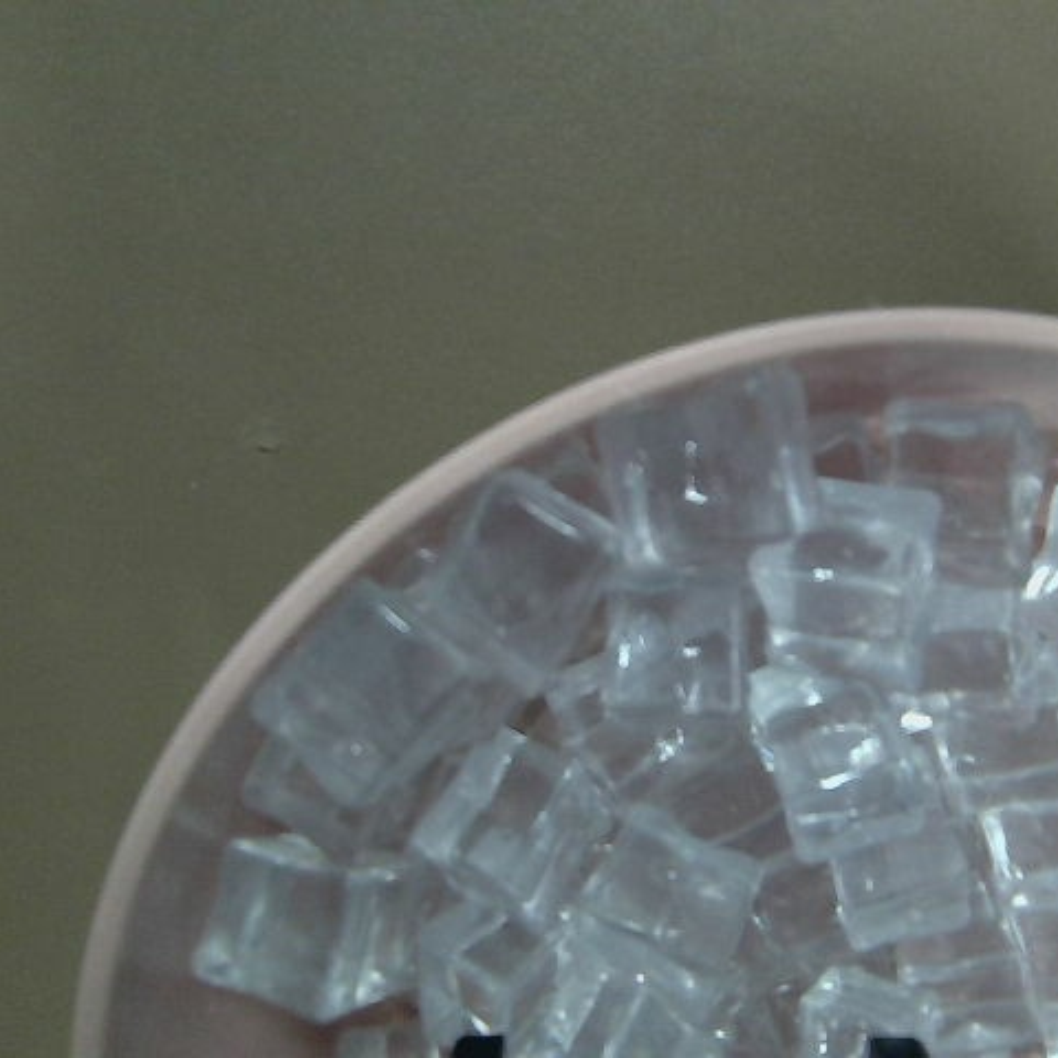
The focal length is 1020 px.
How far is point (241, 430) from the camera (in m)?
0.201
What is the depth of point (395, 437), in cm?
20.5
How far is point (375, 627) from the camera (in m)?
0.124
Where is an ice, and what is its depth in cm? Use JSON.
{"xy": [311, 935], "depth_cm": 14.4}
